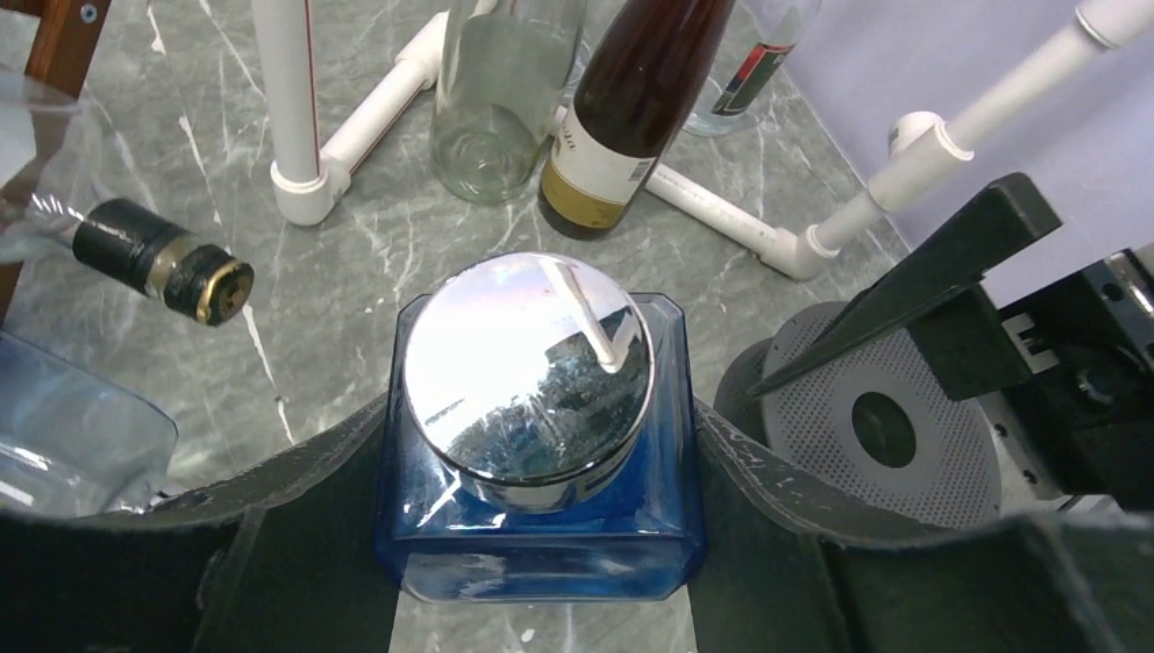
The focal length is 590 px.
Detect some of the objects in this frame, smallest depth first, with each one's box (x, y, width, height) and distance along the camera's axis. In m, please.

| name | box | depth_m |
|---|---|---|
| clear glass bottle | [376, 254, 329, 349] | 0.090 |
| clear glass bottle | [0, 69, 253, 256] | 0.212 |
| clear plastic container | [0, 69, 117, 194] | 0.212 |
| clear plastic container | [0, 333, 177, 185] | 0.227 |
| brown wooden post | [0, 0, 112, 322] | 0.243 |
| brown wine bottle | [539, 0, 196, 239] | 0.341 |
| white PVC pipe frame | [252, 0, 902, 280] | 0.361 |
| clear glass bottle | [430, 0, 155, 204] | 0.362 |
| clear glass bottle | [685, 0, 137, 136] | 0.479 |

